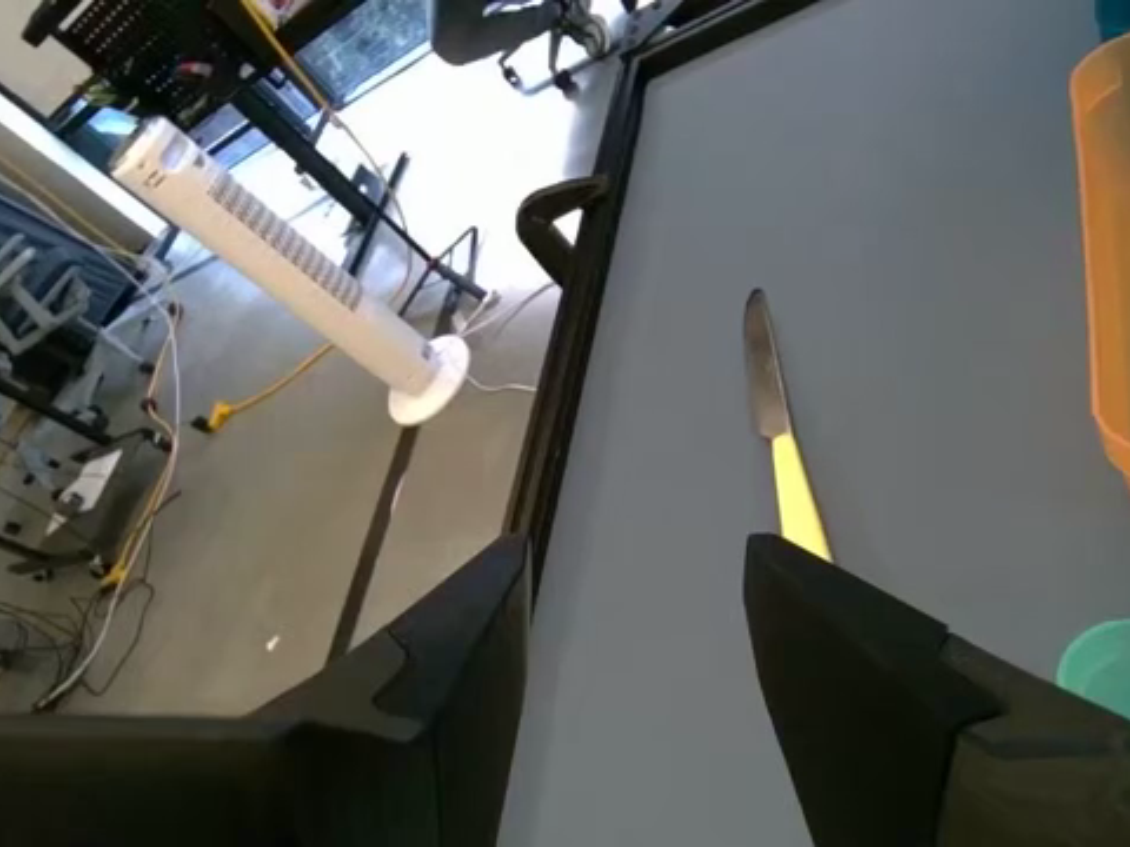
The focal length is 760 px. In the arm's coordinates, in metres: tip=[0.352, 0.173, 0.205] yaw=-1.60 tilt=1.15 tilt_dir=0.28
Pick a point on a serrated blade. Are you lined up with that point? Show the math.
Serrated blade: pixel (763, 372)
Where the gripper would land if lowered straight down: below the picture
Offset right in the picture ≈ -0.026 m
Offset up in the picture ≈ 0.218 m
Picture right, in the arm's axes = (cos(yaw), sin(yaw)) = (cos(-1.60), sin(-1.60)) = (-0.029, -1.000)
Picture up, in the arm's axes = (-sin(yaw), cos(yaw)) = (1.000, -0.029)
Move = offset right × picture right + offset up × picture up = -0.026 × (-0.029, -1.000) + 0.218 × (1.000, -0.029) = (0.219, 0.020) m
New position = tip + move = (0.352, 0.173) + (0.219, 0.020) = (0.571, 0.193) m
Length of the move = √(0.219² + 0.020²) = 0.220 m
Lined up (within 0.02 m)? 0.220 ≥ 0.02, so no
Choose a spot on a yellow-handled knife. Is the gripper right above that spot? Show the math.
Yellow-handled knife: pixel (801, 521)
Where the gripper would land if lowered straight down: below the picture
Offset right in the picture ≈ -0.026 m
Offset up in the picture ≈ 0.127 m
Picture right, in the arm's axes = (cos(yaw), sin(yaw)) = (cos(-1.60), sin(-1.60)) = (-0.029, -1.000)
Picture up, in the arm's axes = (-sin(yaw), cos(yaw)) = (1.000, -0.029)
Move = offset right × picture right + offset up × picture up = -0.026 × (-0.029, -1.000) + 0.127 × (1.000, -0.029) = (0.128, 0.022) m
New position = tip + move = (0.352, 0.173) + (0.128, 0.022) = (0.480, 0.195) m
Length of the move = √(0.128² + 0.022²) = 0.130 m
Lined up (within 0.02 m)? 0.130 ≥ 0.02, so no
